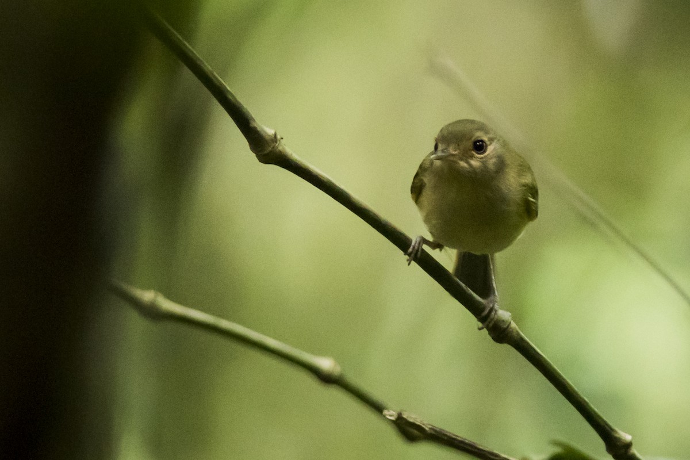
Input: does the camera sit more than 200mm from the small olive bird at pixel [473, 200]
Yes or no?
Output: yes
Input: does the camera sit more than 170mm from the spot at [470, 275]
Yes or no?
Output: yes
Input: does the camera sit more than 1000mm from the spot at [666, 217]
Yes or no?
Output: no
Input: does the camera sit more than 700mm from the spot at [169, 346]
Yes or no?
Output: no
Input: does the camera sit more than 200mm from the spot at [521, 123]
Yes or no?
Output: yes
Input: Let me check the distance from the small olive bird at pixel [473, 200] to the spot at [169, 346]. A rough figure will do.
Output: roughly 12cm
